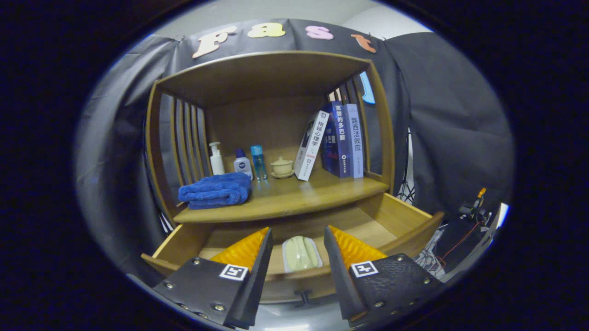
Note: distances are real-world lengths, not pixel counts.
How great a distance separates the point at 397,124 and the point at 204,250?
3.879 ft

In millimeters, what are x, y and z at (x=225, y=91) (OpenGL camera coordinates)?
(-240, 305, -393)

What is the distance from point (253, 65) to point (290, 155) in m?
0.425

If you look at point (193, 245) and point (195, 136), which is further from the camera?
point (195, 136)

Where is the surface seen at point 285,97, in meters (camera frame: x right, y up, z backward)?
(-0.050, 0.356, -0.564)

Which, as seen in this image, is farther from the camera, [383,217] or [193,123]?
[193,123]

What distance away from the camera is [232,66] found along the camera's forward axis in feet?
0.826

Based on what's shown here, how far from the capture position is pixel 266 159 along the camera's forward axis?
60.7 centimetres

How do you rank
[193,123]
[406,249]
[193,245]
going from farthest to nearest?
1. [193,123]
2. [193,245]
3. [406,249]

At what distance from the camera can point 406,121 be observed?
81.4cm

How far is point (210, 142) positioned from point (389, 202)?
0.660 meters

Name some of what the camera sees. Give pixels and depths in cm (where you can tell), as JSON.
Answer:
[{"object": "pale green packet", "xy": [301, 253]}, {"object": "pulled-out drawer", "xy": [404, 215], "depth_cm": 25.4}, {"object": "small dark handle", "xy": [304, 297]}, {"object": "white book", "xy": [310, 146], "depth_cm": 45.2}, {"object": "folded blue towel", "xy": [216, 191], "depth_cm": 30.0}, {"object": "saucer", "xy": [283, 176], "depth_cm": 51.9}]

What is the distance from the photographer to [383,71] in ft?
2.173

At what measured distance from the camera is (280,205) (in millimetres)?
307

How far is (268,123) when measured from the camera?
1.892ft

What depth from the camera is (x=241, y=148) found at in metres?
0.575

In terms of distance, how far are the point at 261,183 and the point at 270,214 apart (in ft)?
0.757

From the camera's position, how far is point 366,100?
2.184 feet
